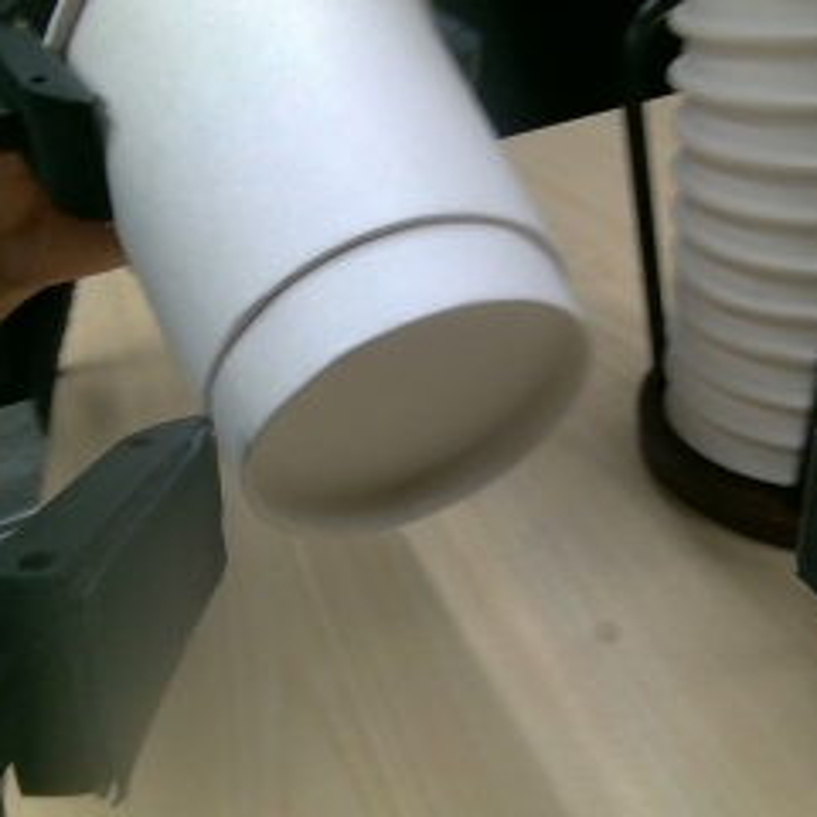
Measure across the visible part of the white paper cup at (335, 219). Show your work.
Physical span ≈ 5.9 cm
Edges: (155, 307), (492, 143)
Apparent span = √((492 - 155)² + (307 - 143)²) = 375 px
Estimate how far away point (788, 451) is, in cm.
19.5
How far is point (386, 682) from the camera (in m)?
0.187
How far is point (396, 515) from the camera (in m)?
0.137
